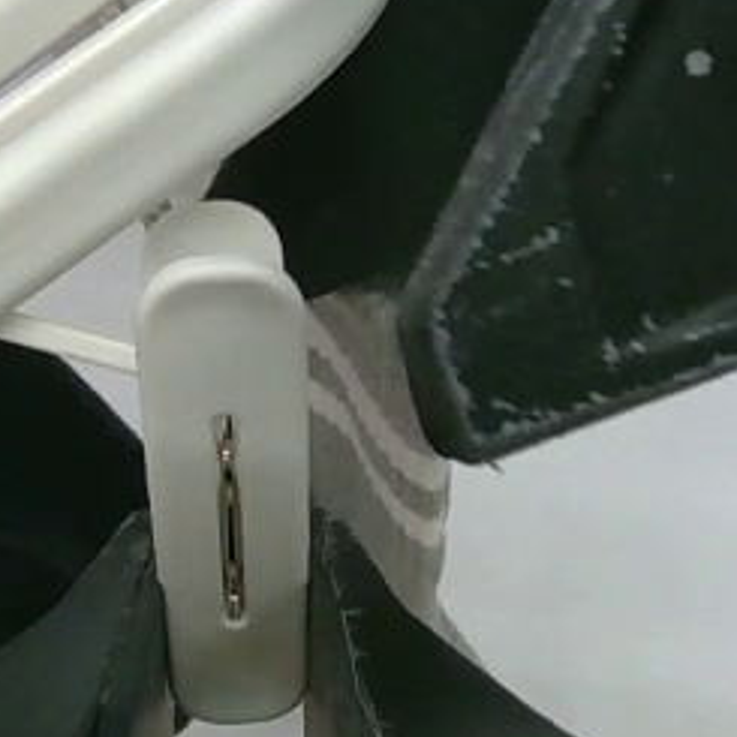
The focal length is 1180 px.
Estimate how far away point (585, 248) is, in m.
0.072
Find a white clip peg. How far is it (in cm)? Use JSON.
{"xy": [221, 314], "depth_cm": 11.0}
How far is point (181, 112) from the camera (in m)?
0.118
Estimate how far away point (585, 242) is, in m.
0.072
